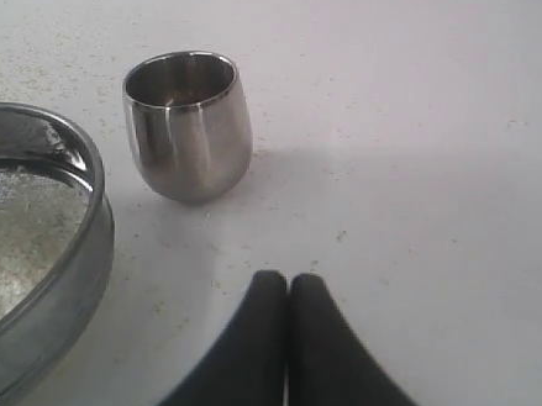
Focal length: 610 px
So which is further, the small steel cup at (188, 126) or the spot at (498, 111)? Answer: the spot at (498, 111)
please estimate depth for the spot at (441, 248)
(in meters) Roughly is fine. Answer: 0.35m
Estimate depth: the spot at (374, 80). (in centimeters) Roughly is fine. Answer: 49cm
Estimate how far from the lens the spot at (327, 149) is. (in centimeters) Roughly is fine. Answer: 43cm
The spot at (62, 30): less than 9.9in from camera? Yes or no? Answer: no
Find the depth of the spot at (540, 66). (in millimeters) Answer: 485mm
